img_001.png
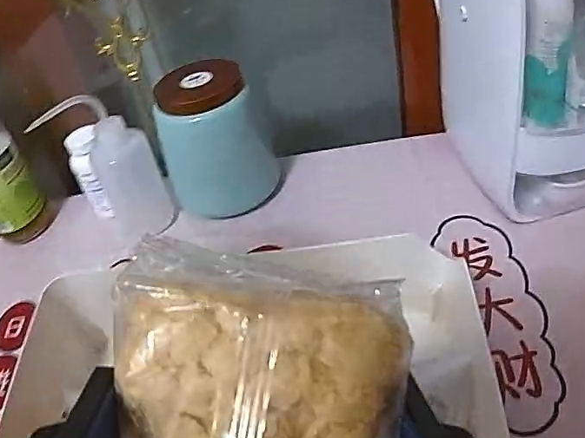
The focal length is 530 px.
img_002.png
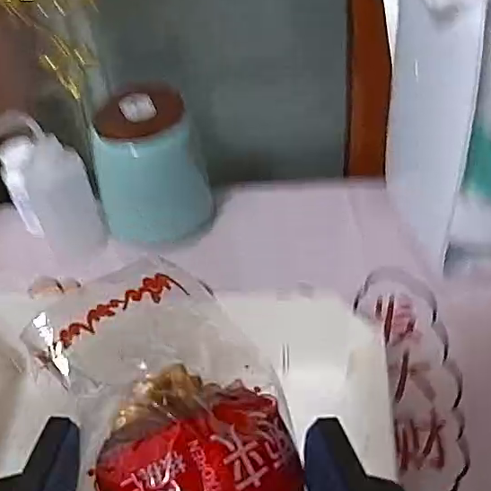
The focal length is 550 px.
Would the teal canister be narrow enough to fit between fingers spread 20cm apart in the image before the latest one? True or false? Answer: True.
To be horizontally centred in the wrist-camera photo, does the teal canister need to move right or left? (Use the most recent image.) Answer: Right.
